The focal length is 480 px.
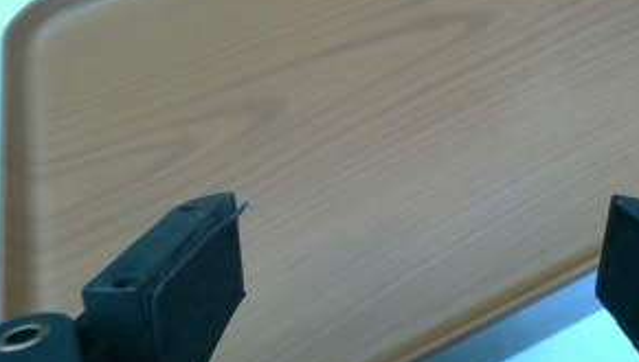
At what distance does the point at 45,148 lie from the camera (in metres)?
0.228

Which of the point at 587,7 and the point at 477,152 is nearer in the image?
the point at 477,152

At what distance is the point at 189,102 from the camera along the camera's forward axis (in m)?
0.223

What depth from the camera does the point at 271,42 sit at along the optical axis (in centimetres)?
23.5

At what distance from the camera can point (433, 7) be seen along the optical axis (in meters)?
0.223

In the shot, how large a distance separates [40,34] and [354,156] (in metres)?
0.202

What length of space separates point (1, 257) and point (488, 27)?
0.700ft

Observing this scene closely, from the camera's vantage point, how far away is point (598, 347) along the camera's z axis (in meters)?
0.130

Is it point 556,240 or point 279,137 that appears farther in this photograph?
point 279,137

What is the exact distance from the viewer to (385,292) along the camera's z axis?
152 millimetres

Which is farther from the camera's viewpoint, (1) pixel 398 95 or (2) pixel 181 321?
(1) pixel 398 95

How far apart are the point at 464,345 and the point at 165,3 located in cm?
23.6

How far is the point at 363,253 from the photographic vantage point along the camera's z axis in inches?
6.34

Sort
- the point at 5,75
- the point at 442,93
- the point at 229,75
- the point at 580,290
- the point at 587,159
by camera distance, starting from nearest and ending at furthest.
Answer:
the point at 580,290, the point at 587,159, the point at 442,93, the point at 229,75, the point at 5,75

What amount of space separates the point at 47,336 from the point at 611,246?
0.314ft

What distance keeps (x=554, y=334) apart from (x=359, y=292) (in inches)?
2.42

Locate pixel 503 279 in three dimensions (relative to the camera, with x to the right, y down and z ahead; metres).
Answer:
(0.058, 0.031, 0.144)

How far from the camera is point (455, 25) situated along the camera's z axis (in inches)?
8.37

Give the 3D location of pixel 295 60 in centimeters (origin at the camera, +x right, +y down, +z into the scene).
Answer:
(-1.0, -5.5, 22.3)

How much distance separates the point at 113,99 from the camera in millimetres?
236

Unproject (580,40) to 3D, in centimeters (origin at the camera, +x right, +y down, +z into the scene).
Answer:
(11.0, -5.9, 19.1)

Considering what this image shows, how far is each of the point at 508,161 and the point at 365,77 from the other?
73mm

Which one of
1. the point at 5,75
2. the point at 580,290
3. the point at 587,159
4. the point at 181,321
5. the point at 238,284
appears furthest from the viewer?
the point at 5,75
